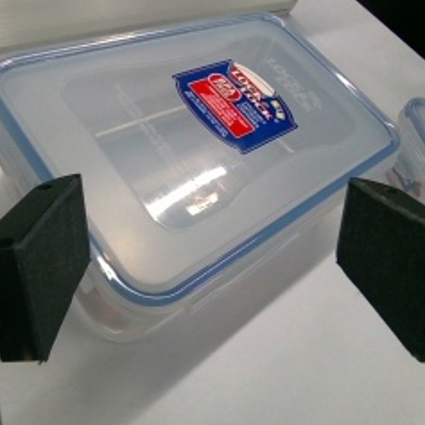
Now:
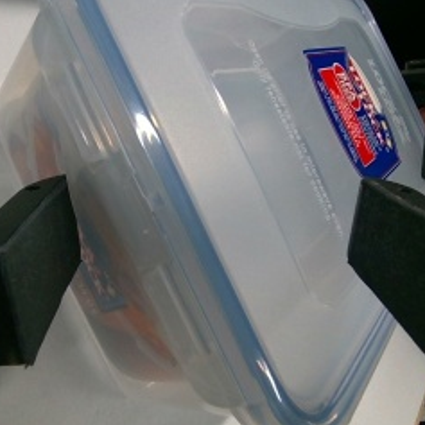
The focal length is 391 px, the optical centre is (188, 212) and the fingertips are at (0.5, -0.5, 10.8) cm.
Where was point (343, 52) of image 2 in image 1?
[226, 64]
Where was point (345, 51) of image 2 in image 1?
[230, 62]
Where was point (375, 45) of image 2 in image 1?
[287, 45]
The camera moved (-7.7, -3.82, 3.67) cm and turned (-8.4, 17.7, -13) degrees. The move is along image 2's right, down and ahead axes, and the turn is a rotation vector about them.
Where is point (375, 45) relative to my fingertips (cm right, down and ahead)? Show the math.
Same point in image 1: (287, 45)
Lens distortion: small
With the camera's turn undone = (287, 45) rotated by (8.4, -17.7, 13) degrees = (210, -4)
Disparity in x = 210 - 375 = -165 px
Pixels from centre = 210 - 188 = 22 px
Depth = (focal length * move right - pixels from centre * move ahead) / disparity = (391 * (-7.7) - 22 * 3.67) / (-165) = (-3010.7 - 80.74) / (-165) = -3091.44 / (-165) = 18.7 cm
Right of the camera ≈ 9.1 cm
Down from the camera ≈ -8.0 cm
Offset = (right, down, depth) - fingertips = (9.1, -8.0, 18.7) - (0.5, -0.5, 10.8) = (8.6, -7.5, 7.9) cm
Would closing now pinch that exact spot? no
